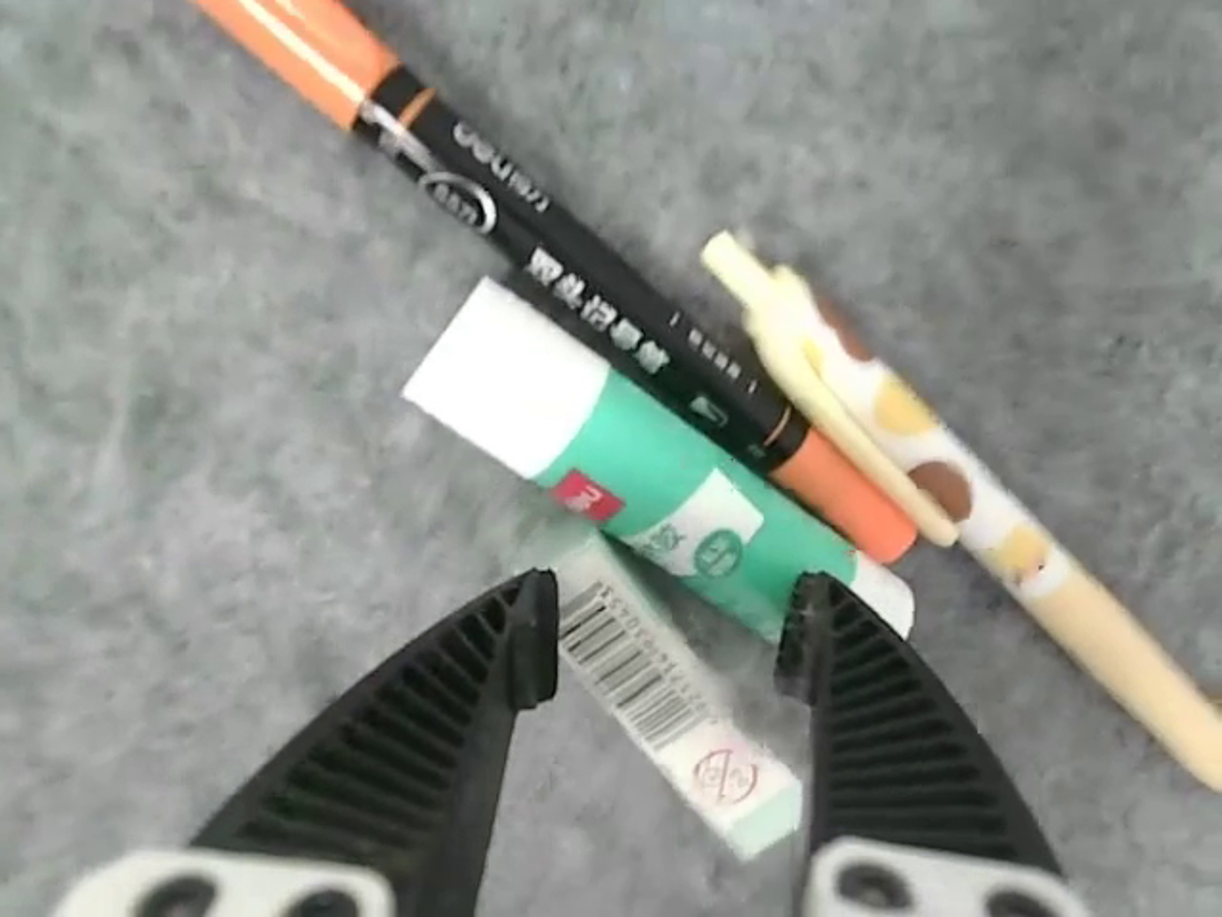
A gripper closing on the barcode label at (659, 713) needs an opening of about 1.2 centimeters.
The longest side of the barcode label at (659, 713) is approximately 2.7 centimeters.
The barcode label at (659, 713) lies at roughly 13.0 centimeters from the camera.
